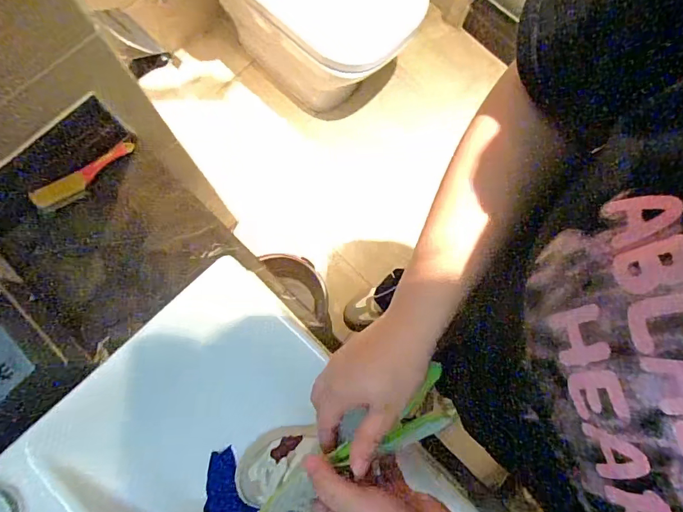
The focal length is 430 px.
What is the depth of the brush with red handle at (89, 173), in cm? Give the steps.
Edge pixels: (33, 204), (135, 146)
Actual size ~ 17.8 cm
Size in pixels = sqrt((135 - 33)**2 + (204 - 146)**2) = 117 px
Distance from the camera = focal length * actual size / size in pixels = 430 * 17.8 / 117 = 65.4 cm
